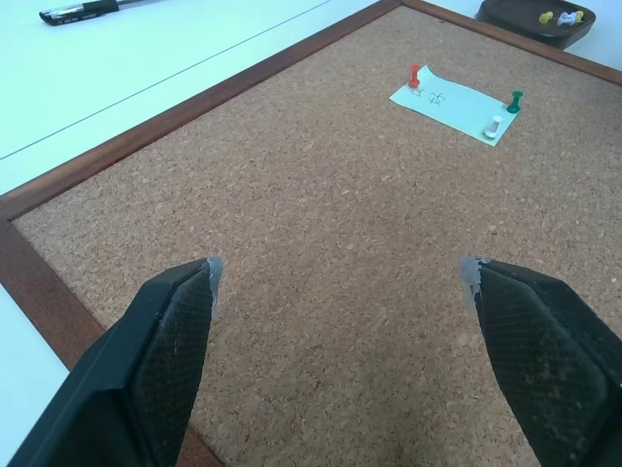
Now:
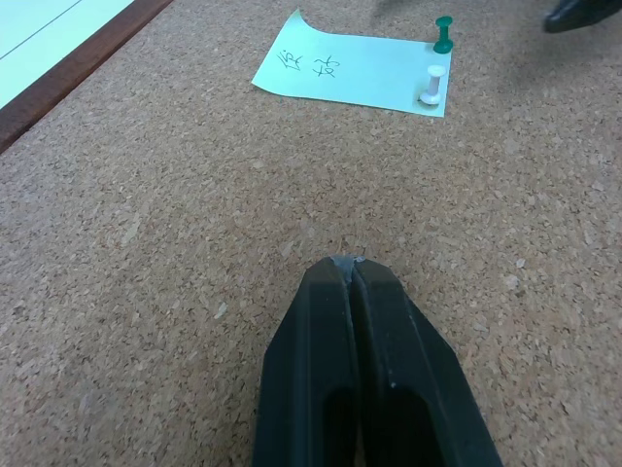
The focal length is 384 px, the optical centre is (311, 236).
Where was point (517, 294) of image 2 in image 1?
[492, 233]
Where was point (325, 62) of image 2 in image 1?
[436, 96]
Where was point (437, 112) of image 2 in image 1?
[492, 142]
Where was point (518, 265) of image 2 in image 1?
[499, 222]
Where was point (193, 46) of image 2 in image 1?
[361, 63]
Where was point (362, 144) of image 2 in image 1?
[441, 145]
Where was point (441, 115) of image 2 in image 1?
[493, 145]
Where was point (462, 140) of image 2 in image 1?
[499, 160]
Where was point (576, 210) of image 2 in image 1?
[545, 212]
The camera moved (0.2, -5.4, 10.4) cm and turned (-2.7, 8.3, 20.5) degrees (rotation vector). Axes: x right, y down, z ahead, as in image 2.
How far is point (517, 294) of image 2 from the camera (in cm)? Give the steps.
In image 1: (492, 233)
Lens distortion: small
Without the rotation = (492, 233) rotated by (2.7, -8.3, -20.5) degrees = (415, 165)
Parallax in y = 165 - 294 = -129 px
Pixels from centre = 165 - 236 = -71 px
Depth = (focal length × move down - pixels from centre × move ahead) / parallax = (384 × (-5.4) - (-71) × 10.4) / (-129) = (-2073.6 - (-738.4)) / (-129) = -1335.2 / (-129) = 10.4 cm
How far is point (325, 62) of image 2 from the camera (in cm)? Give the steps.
In image 1: (436, 96)
Lens distortion: small
Without the rotation = (436, 96) rotated by (2.7, -8.3, -20.5) degrees = (321, 54)
Parallax in y = 54 - 62 = -8 px, too small to triangulate
Estimated depth ≈ 16.5 cm
